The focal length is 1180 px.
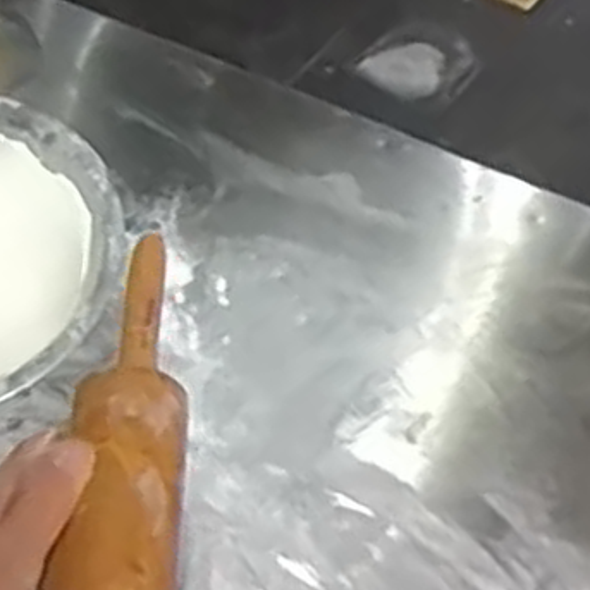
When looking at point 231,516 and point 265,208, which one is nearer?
point 231,516

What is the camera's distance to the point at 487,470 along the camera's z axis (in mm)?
822

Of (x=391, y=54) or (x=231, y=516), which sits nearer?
(x=231, y=516)

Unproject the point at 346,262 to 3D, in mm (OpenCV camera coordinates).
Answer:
(39, -25, 917)

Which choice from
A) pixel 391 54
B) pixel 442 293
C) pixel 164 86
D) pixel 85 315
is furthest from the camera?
pixel 391 54

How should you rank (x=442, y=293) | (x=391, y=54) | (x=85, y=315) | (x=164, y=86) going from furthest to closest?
1. (x=391, y=54)
2. (x=164, y=86)
3. (x=442, y=293)
4. (x=85, y=315)

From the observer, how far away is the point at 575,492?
818mm

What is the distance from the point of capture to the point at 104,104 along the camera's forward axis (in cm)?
103.4

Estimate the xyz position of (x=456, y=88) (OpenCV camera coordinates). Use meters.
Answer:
(0.288, -0.367, 2.106)

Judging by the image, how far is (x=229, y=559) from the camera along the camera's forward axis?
778 mm

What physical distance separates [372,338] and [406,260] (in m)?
0.076

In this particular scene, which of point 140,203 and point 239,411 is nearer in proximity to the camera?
point 239,411

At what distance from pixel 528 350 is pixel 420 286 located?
0.091 meters

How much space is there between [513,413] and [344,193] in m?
0.227

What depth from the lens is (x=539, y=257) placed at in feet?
2.999

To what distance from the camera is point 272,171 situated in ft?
3.180

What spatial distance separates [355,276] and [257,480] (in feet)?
0.599

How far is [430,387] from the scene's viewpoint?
85.3 centimetres

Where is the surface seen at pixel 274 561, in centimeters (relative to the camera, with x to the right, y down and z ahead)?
(-1.4, 17.0, 78.0)

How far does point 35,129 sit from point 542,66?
1384 millimetres

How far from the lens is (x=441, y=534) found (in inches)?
31.51

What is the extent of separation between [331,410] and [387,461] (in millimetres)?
53

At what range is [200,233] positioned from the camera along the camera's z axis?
36.43 inches
